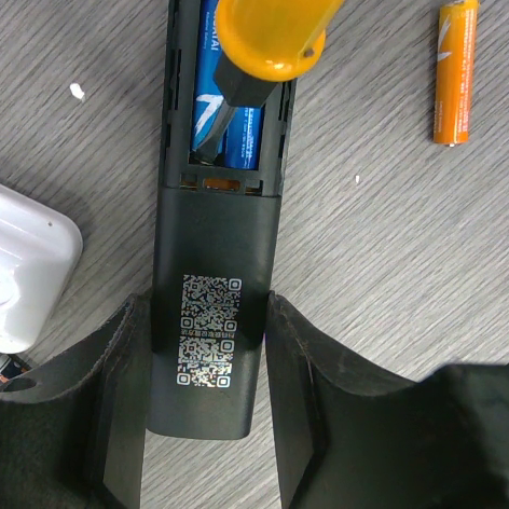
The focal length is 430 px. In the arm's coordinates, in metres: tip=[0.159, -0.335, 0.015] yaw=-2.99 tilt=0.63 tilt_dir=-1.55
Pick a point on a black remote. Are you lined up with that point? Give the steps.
Black remote: pixel (209, 239)
Spot straight below the gripper: (209, 304)
Offset right in the picture ~ 0.000 m
Offset up in the picture ~ 0.025 m
Picture right, in the arm's axes = (cos(yaw), sin(yaw)) = (cos(-2.99), sin(-2.99)) = (-0.989, -0.151)
Picture up, in the arm's axes = (-sin(yaw), cos(yaw)) = (0.151, -0.989)
Move = offset right * picture right + offset up * picture up = 0.000 * (-0.989, -0.151) + 0.025 * (0.151, -0.989) = (0.004, -0.025) m
Target = tip + move = (0.159, -0.335) + (0.004, -0.025) = (0.163, -0.360) m
Distance to move = sqrt(0.004**2 + (-0.025)**2) = 0.025 m
Lined up (within 0.02 m)? 0.025 >= 0.02, so no
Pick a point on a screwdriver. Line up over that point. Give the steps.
Screwdriver: pixel (277, 30)
Spot straight below the gripper: (209, 304)
Offset right in the picture ~ 0.005 m
Offset up in the picture ~ 0.071 m
Picture right, in the arm's axes = (cos(yaw), sin(yaw)) = (cos(-2.99), sin(-2.99)) = (-0.989, -0.151)
Picture up, in the arm's axes = (-sin(yaw), cos(yaw)) = (0.151, -0.989)
Move = offset right * picture right + offset up * picture up = 0.005 * (-0.989, -0.151) + 0.071 * (0.151, -0.989) = (0.006, -0.071) m
Target = tip + move = (0.159, -0.335) + (0.006, -0.071) = (0.165, -0.406) m
Distance to move = sqrt(0.006**2 + (-0.071)**2) = 0.071 m
Lined up to begin with (within 0.02 m)? 0.071 >= 0.02, so no
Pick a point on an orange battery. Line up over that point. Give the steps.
Orange battery: pixel (455, 70)
Spot straight below the gripper: (209, 304)
Offset right in the picture ~ 0.078 m
Offset up in the picture ~ 0.077 m
Picture right, in the arm's axes = (cos(yaw), sin(yaw)) = (cos(-2.99), sin(-2.99)) = (-0.989, -0.151)
Picture up, in the arm's axes = (-sin(yaw), cos(yaw)) = (0.151, -0.989)
Move = offset right * picture right + offset up * picture up = 0.078 * (-0.989, -0.151) + 0.077 * (0.151, -0.989) = (-0.066, -0.088) m
Target = tip + move = (0.159, -0.335) + (-0.066, -0.088) = (0.093, -0.423) m
Distance to move = sqrt((-0.066)**2 + (-0.088)**2) = 0.110 m
Lined up to begin with (within 0.02 m)? 0.110 >= 0.02, so no
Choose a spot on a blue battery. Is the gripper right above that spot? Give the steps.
Blue battery: pixel (252, 142)
Spot straight below the gripper: (209, 304)
Offset right in the picture ~ 0.012 m
Offset up in the picture ~ 0.055 m
Picture right, in the arm's axes = (cos(yaw), sin(yaw)) = (cos(-2.99), sin(-2.99)) = (-0.989, -0.151)
Picture up, in the arm's axes = (-sin(yaw), cos(yaw)) = (0.151, -0.989)
Move = offset right * picture right + offset up * picture up = 0.012 * (-0.989, -0.151) + 0.055 * (0.151, -0.989) = (-0.004, -0.056) m
Target = tip + move = (0.159, -0.335) + (-0.004, -0.056) = (0.155, -0.391) m
Distance to move = sqrt((-0.004)**2 + (-0.056)**2) = 0.056 m
Lined up (within 0.02 m)? 0.056 >= 0.02, so no
